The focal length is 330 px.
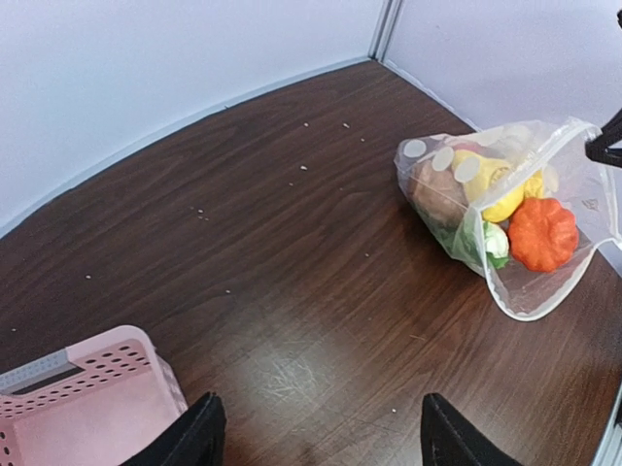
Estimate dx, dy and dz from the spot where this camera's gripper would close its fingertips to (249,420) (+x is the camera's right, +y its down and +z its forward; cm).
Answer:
(-6.0, 9.8, 15.3)

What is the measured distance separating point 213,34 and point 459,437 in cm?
47.0

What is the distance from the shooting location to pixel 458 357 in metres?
0.30

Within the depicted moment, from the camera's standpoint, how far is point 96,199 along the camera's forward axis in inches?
12.94

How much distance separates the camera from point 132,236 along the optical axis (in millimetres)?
314

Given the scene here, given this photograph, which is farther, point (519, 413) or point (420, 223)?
point (420, 223)

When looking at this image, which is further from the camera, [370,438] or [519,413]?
[519,413]

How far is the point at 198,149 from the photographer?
0.39 m

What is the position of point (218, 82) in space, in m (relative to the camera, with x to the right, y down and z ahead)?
(-0.148, -0.236, 0.424)

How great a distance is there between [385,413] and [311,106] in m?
0.42

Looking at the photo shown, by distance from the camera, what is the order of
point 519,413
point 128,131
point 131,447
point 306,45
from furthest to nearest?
point 306,45, point 128,131, point 519,413, point 131,447

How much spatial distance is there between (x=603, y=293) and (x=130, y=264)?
65.3cm

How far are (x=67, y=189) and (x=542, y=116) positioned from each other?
2.413ft

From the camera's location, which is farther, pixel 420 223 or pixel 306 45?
pixel 306 45

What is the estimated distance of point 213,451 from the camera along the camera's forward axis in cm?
8.1

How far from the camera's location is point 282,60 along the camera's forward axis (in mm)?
477

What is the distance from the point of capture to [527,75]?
1.412ft

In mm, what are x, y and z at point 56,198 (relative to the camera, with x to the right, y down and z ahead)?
(-332, -57, 320)

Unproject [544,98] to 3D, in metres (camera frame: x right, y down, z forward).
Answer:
(0.384, -0.247, 0.429)

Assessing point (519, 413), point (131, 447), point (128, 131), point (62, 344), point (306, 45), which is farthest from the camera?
point (306, 45)

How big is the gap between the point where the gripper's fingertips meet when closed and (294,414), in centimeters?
18.8

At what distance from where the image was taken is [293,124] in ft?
1.44

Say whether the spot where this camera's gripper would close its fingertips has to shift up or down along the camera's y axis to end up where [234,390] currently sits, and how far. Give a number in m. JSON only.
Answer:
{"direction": "down", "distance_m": 0.075}

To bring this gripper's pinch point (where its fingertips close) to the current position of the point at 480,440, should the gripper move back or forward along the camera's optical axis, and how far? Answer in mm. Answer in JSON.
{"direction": "back", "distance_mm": 31}

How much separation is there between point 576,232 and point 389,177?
0.24 metres

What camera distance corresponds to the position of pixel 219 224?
0.34 metres

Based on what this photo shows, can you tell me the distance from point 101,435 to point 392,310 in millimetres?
303
